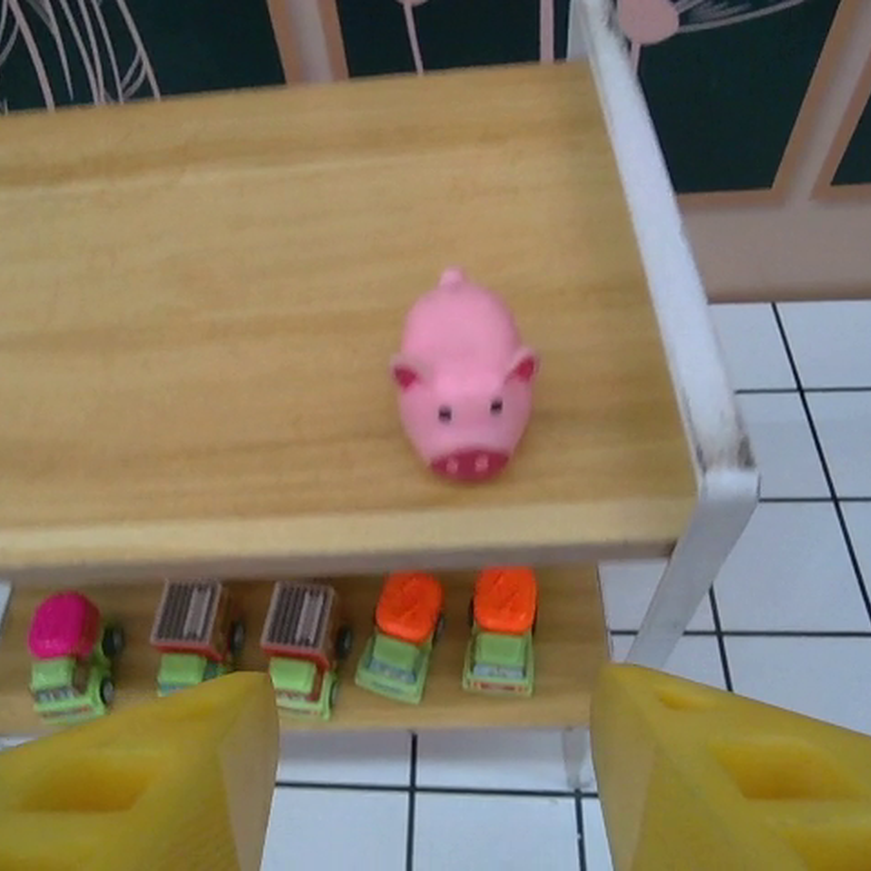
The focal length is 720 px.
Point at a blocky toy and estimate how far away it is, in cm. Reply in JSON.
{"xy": [409, 612], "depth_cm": 29.6}
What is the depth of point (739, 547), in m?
0.506
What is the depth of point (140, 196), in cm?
24.5
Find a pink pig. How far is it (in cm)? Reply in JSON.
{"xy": [461, 367], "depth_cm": 15.5}
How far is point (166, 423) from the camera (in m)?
0.188
